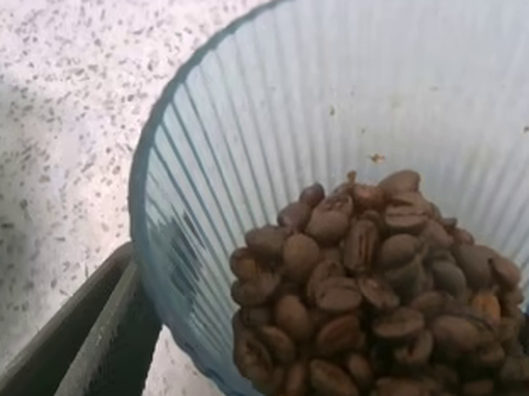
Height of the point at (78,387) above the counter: 9cm
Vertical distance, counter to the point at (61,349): 8cm
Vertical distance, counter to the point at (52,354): 8cm
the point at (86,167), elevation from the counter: 0cm
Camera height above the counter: 17cm
